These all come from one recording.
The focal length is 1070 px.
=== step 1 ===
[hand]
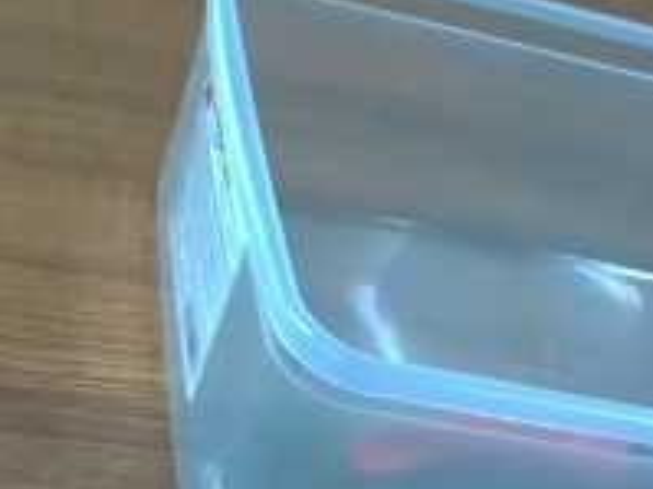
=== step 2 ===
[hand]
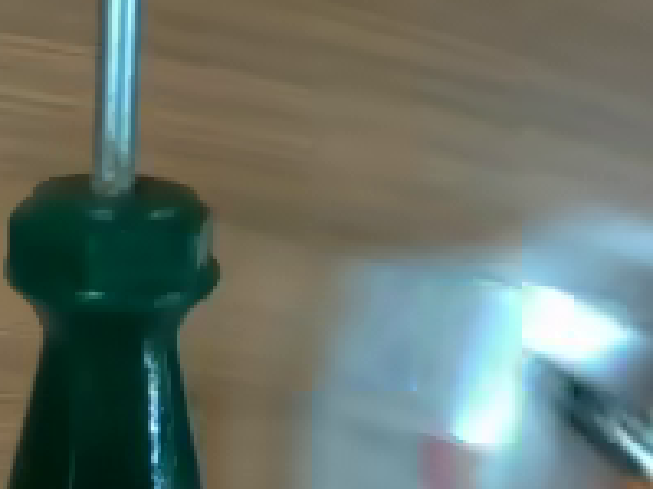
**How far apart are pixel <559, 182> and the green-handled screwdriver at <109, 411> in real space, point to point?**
approximately 0.292 meters

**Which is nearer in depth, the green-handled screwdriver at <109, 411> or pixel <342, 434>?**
the green-handled screwdriver at <109, 411>

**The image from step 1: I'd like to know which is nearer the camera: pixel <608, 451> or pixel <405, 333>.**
pixel <608, 451>

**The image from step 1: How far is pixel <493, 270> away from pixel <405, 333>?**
approximately 0.062 meters

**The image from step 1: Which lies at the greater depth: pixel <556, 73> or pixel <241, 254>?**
pixel <556, 73>

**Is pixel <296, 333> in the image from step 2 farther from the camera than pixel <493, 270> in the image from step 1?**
no

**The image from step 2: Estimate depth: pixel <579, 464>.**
approximately 0.363 meters

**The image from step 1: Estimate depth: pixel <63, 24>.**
approximately 0.447 meters

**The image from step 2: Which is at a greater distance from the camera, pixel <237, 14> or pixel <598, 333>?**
pixel <598, 333>

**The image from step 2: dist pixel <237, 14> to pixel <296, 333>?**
approximately 0.093 meters

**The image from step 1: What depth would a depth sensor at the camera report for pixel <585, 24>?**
approximately 0.380 meters

